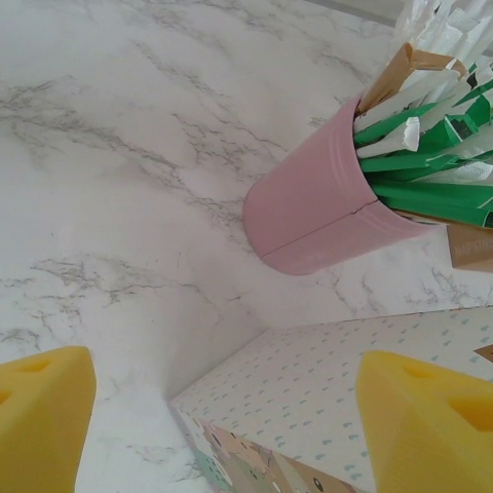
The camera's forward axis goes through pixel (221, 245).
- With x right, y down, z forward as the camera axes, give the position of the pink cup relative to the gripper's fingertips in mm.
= (66, -46, 186)
